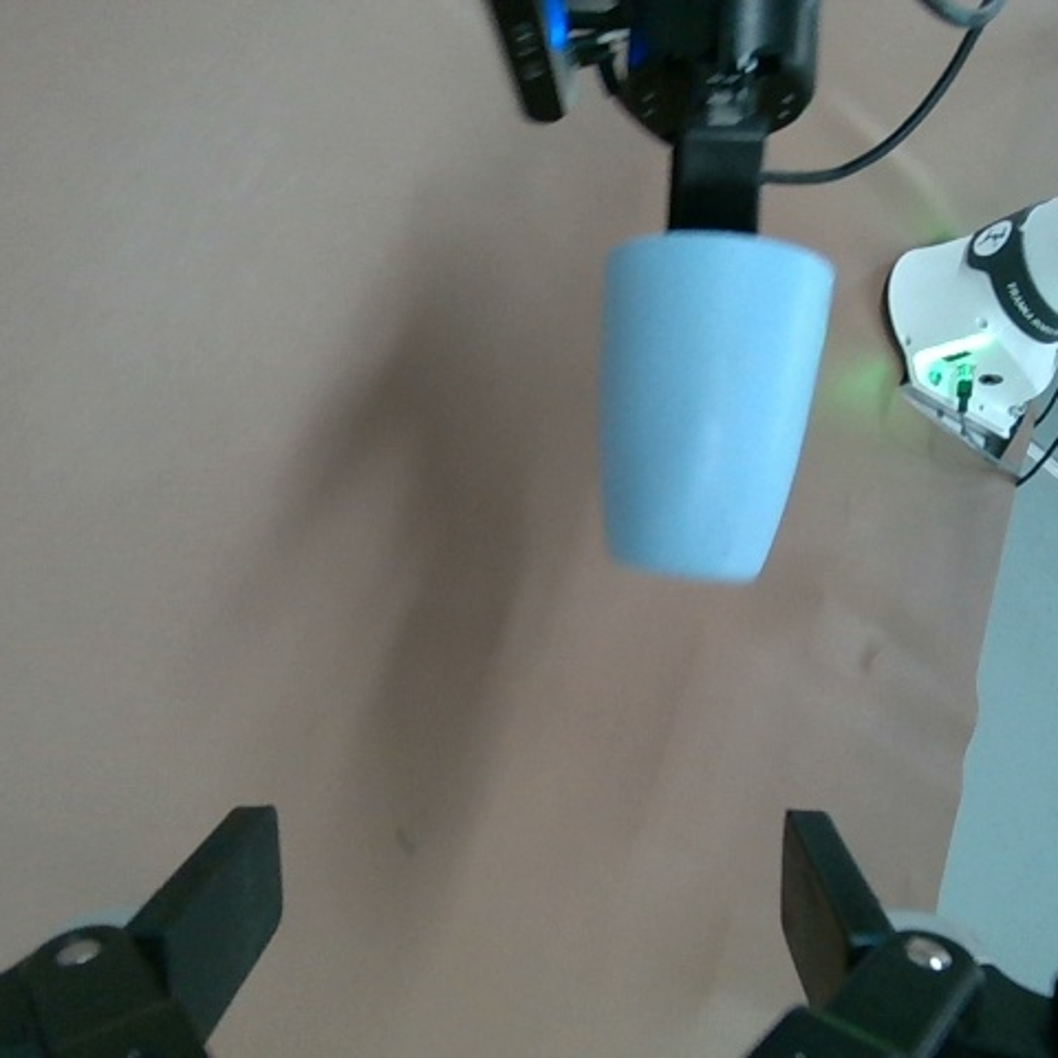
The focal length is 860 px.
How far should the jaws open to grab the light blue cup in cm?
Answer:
To fit around the light blue cup, the fingers should spread 7.6 cm.
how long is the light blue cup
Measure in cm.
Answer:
Taking its longest dimension, the light blue cup measures about 12.1 cm.
